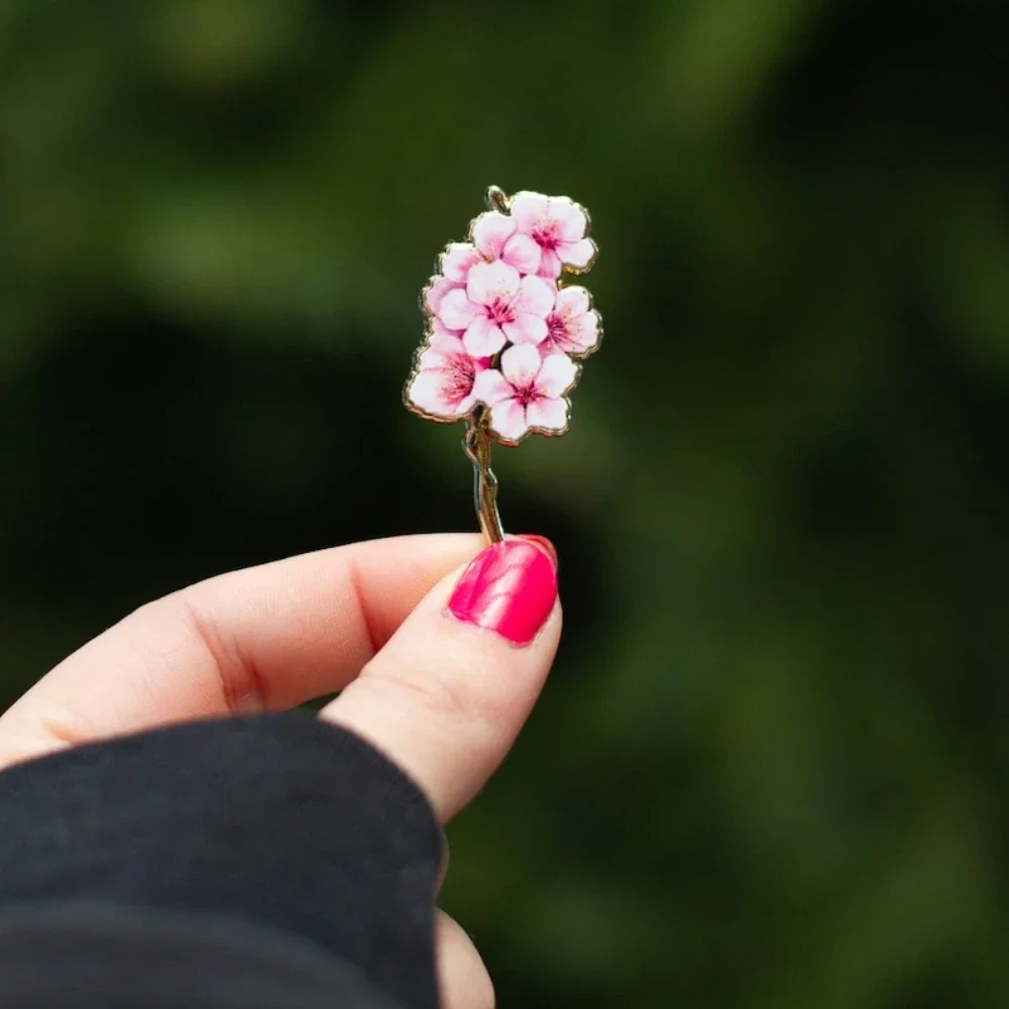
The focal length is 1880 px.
distance from camera to the cherry blossom enamel pin near (507, 331): 202 mm
depth to the spot at (582, 576): 250 mm
range to the spot at (310, 466): 246 mm
range to the spot at (656, 476): 228 mm
the spot at (1000, 162) camera depth: 226 mm
